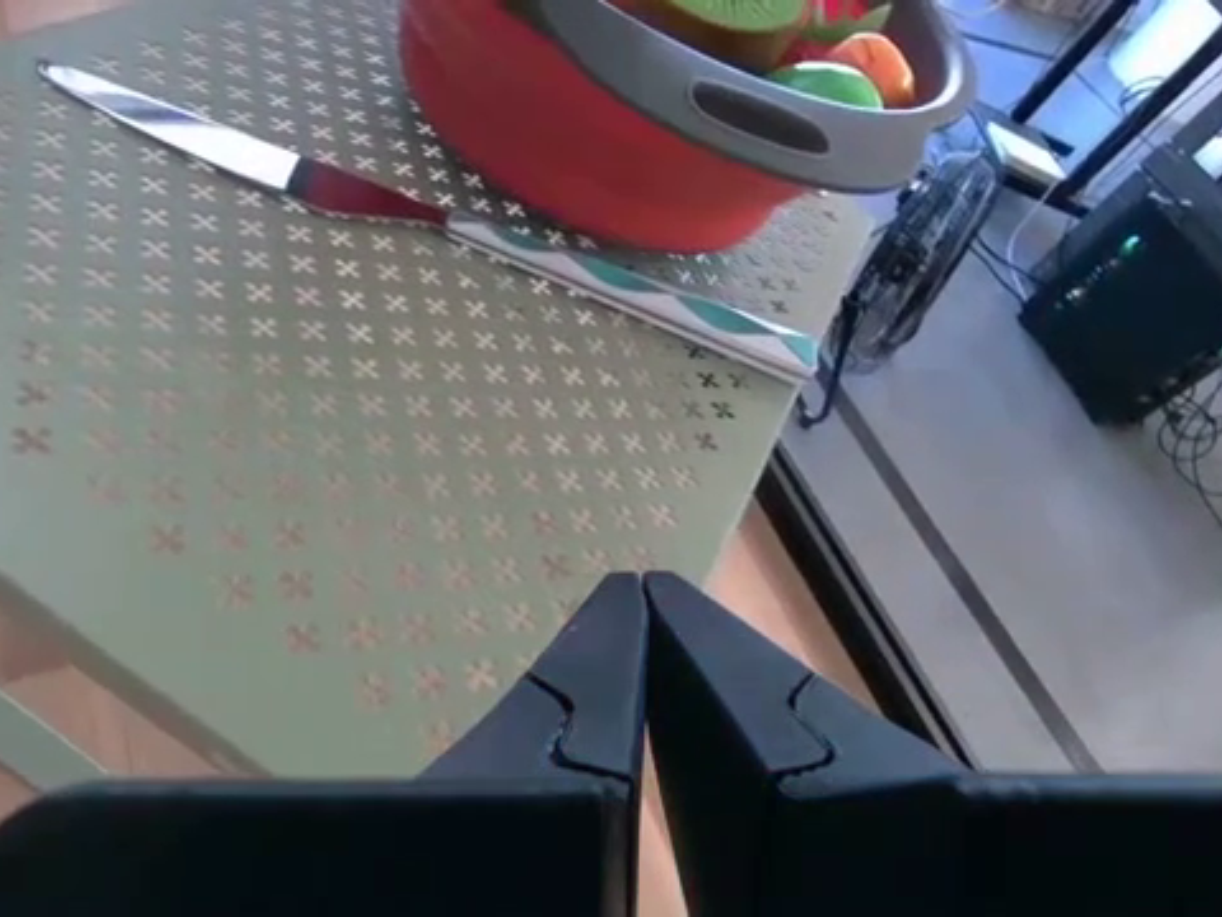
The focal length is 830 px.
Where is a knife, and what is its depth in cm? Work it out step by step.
Location: (701, 319)
Edges: (57, 88), (815, 363)
Apparent span = √((815 − 57)² + (363 − 88)²) = 806 px
True span ≈ 22.3 cm
Depth = focal length × true span / apparent span = 830 × 22.3 / 806 = 23.0 cm
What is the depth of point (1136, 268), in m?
2.388
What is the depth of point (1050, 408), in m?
2.438
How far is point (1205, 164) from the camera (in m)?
2.710
